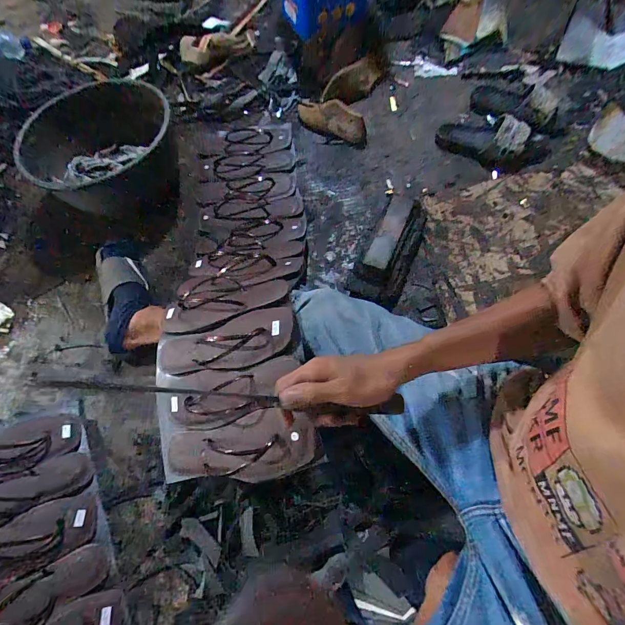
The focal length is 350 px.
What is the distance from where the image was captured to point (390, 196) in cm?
89.6

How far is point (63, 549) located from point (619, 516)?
0.735 meters

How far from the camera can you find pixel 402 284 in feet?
2.586

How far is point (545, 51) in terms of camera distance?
1061mm

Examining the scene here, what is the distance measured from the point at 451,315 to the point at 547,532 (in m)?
0.481

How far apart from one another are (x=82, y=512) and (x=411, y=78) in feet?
4.592

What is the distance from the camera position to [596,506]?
0.241 m

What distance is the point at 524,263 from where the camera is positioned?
0.782m

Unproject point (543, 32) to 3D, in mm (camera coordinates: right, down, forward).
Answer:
(689, -838, 1059)

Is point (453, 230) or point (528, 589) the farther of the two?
point (453, 230)

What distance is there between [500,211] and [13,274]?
46.77 inches

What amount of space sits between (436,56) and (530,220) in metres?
0.683

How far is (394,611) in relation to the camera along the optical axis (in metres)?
0.517

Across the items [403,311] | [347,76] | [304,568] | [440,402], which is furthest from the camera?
[347,76]

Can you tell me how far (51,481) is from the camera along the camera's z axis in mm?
616

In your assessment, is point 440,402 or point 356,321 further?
point 356,321

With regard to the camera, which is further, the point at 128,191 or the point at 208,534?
the point at 128,191

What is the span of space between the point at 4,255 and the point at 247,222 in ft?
2.011

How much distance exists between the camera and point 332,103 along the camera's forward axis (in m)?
1.017

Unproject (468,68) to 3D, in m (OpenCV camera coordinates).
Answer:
(0.518, -0.809, 1.177)

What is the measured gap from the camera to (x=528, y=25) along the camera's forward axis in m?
1.052

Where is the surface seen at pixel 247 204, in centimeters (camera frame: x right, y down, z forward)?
(-16.2, -26.7, 87.9)

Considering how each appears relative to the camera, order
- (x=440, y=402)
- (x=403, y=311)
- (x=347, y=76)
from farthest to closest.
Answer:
(x=347, y=76)
(x=403, y=311)
(x=440, y=402)
